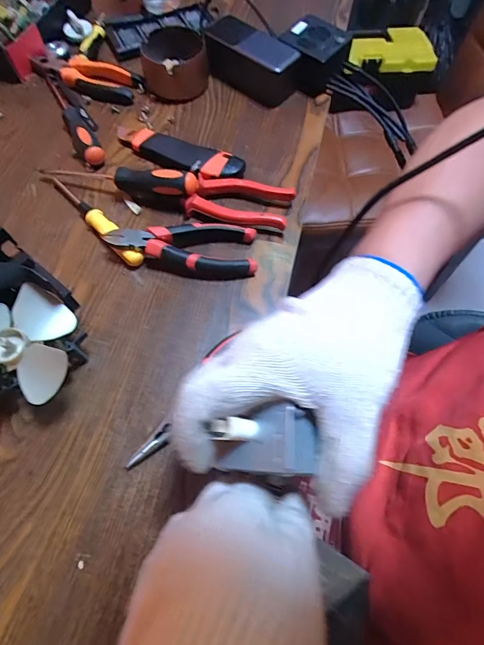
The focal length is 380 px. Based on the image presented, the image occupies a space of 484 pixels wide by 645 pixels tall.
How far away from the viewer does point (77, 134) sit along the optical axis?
45.7 cm

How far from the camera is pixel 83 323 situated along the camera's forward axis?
0.385 m

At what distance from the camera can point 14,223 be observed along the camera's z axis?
16.86 inches

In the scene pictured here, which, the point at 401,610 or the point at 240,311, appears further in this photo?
the point at 240,311

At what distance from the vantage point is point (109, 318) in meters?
0.385

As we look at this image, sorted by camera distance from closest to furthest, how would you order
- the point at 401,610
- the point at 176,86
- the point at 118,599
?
the point at 401,610 → the point at 118,599 → the point at 176,86

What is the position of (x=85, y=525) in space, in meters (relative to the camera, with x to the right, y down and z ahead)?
(-0.128, 0.167, 0.311)

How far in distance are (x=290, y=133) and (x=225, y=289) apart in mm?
242

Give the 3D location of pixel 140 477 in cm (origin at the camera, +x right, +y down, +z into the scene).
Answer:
(-8.8, 13.4, 32.8)

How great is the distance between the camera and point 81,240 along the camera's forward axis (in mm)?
424

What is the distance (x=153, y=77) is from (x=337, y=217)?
17.46 inches

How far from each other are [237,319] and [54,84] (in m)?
0.424

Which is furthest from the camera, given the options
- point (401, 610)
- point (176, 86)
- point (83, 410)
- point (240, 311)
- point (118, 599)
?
point (176, 86)

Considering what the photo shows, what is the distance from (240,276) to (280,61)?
0.293 meters

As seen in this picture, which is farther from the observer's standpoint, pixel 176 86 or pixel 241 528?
pixel 176 86

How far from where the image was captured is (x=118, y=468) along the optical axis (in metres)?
0.330

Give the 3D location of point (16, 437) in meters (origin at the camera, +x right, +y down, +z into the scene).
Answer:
(-0.200, 0.103, 0.337)

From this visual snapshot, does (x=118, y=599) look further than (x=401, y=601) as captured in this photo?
Yes

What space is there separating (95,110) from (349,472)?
53.2 cm

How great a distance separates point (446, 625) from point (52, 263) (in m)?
0.439

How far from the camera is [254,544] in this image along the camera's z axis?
0.180 meters

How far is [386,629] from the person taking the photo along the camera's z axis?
0.731 feet

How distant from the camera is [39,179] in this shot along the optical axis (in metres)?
0.452
